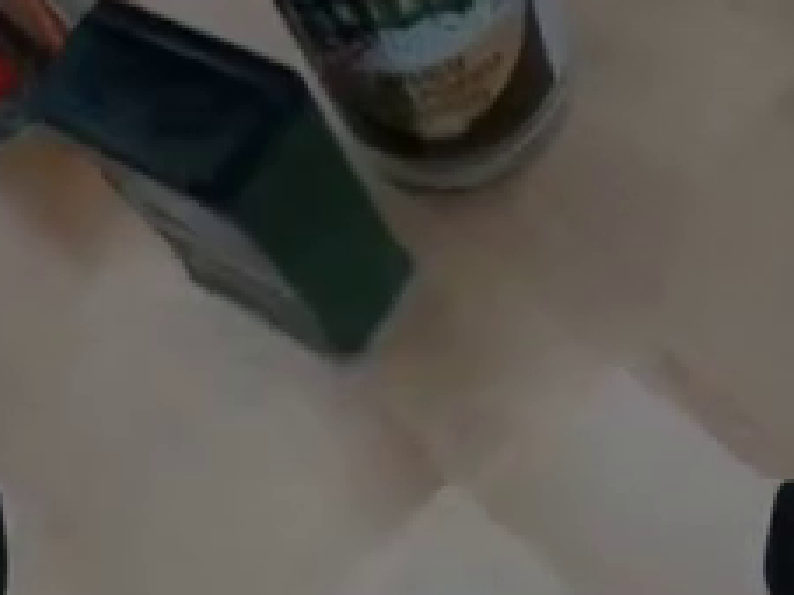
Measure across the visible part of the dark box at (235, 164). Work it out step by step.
Real size ≈ 9.7 cm
Edges: (89, 11), (383, 320)
Size in the image = sqrt((383 - 89)^2 + (320 - 11)^2) = 427 px
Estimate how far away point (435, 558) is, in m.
0.25
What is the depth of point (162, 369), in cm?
29.6
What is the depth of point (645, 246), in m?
0.26
